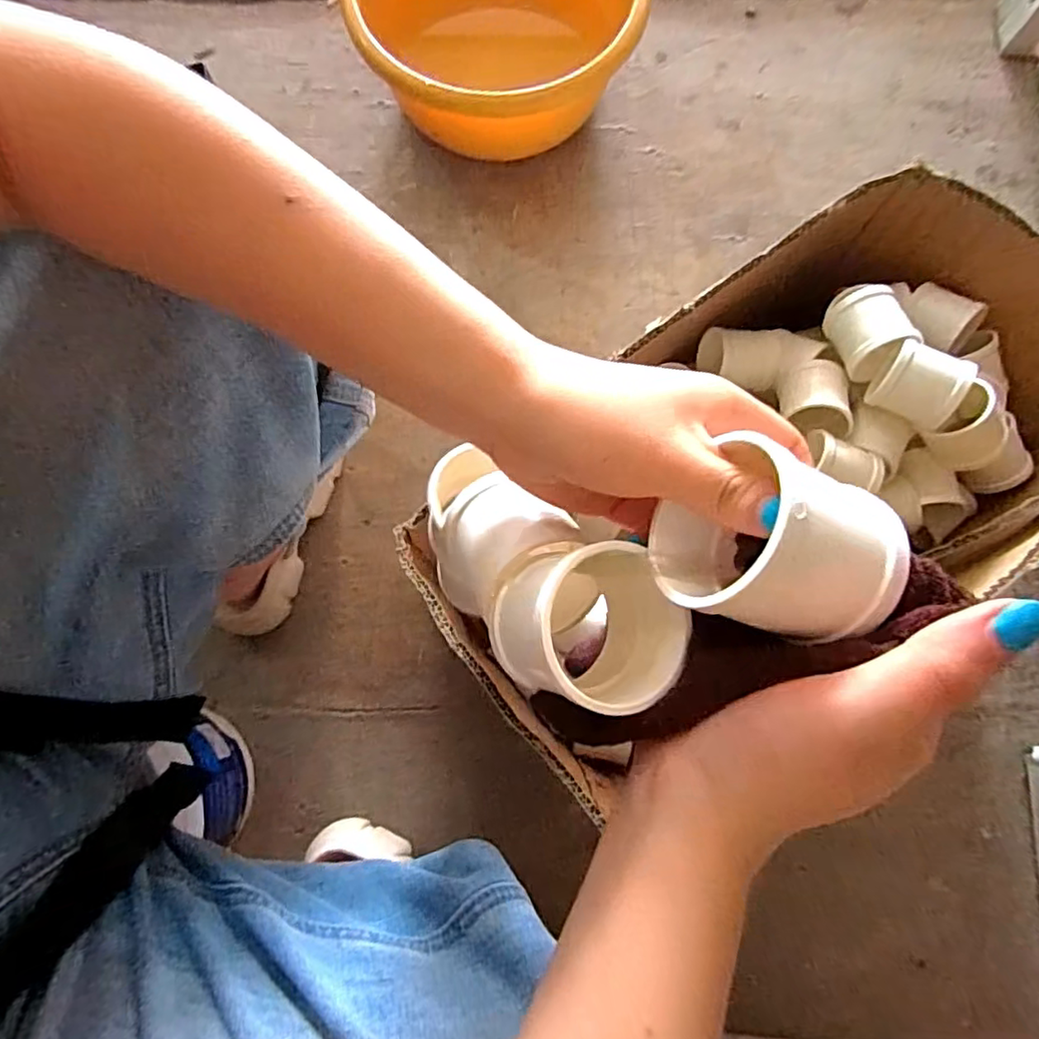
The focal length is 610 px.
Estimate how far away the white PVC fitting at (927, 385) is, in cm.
48.6
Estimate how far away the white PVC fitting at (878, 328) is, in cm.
50.7
